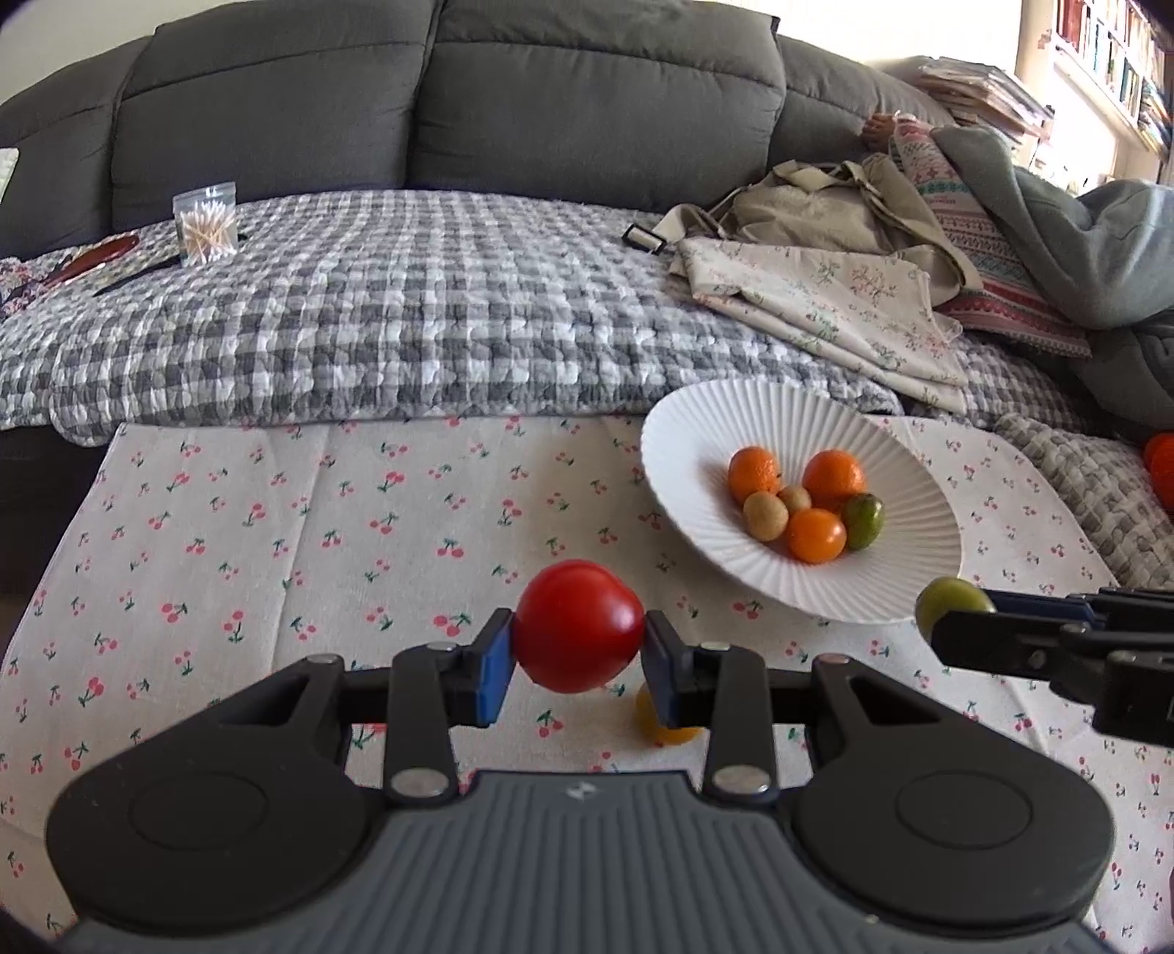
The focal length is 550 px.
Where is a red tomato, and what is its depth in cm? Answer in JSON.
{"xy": [579, 627], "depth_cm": 13.5}
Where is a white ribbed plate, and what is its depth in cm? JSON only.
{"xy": [697, 418], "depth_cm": 35.6}
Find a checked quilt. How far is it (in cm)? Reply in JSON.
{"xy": [403, 308], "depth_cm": 37.2}
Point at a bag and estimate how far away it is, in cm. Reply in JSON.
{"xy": [829, 213], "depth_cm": 61.6}
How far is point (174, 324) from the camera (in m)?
0.33
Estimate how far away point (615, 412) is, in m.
0.39
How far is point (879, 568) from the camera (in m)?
0.29
